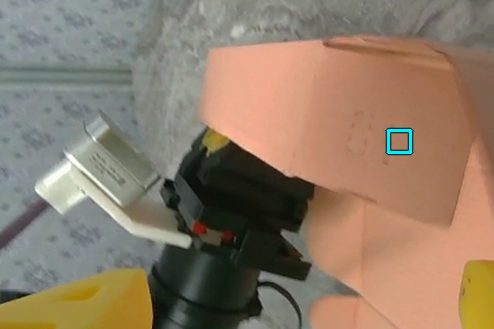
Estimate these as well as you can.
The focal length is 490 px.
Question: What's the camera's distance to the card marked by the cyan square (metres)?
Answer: 0.121

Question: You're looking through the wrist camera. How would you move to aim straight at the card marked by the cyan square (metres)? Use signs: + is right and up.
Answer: (0.024, 0.012)

